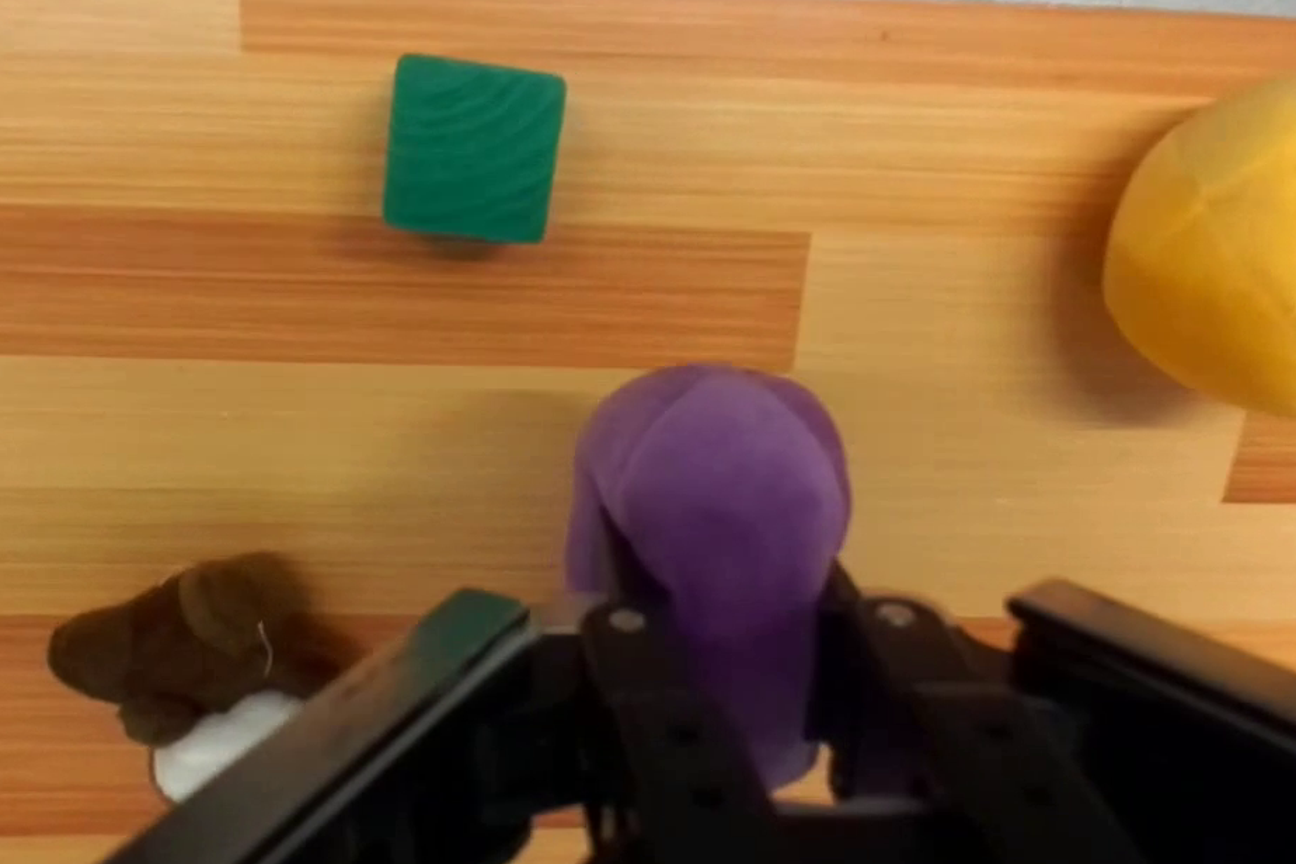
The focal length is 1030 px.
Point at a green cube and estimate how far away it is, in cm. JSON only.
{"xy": [474, 150], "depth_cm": 18.3}
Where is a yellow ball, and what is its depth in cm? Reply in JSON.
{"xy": [1293, 241], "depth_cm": 18.3}
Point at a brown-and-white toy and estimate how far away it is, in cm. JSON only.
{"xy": [201, 651], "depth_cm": 22.1}
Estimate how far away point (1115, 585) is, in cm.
26.1
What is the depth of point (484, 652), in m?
0.120
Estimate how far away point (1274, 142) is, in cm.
18.7
